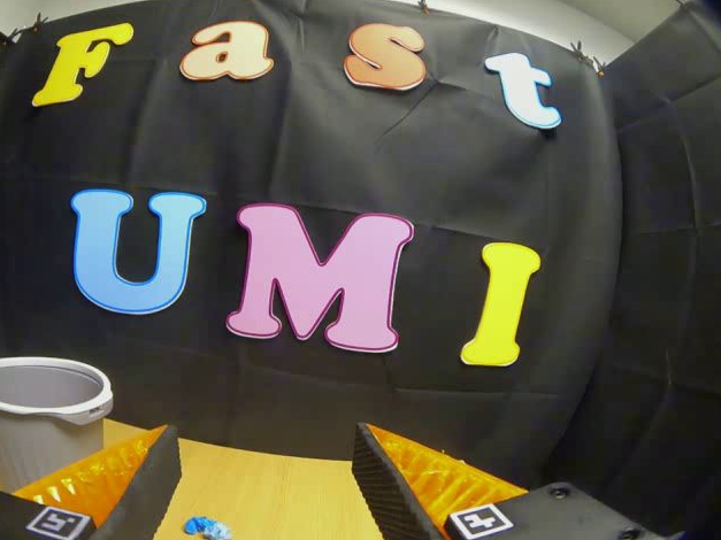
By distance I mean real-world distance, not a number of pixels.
Point 106,149 and point 338,168 are 51.6 cm apart.
The real-world distance between point 275,37 and point 307,40 is approximately 7.9 cm.
The z-distance from the camera to point 106,149 is 62.7 cm.
The distance from point 102,329 to point 308,361 is 44.0 cm.
The distance between the lens and point 308,361 is 68.9 cm.
By my estimate, point 102,329 is 61.7 cm from the camera.
The distance between the camera and point 424,347 comes out to 73.1 cm.
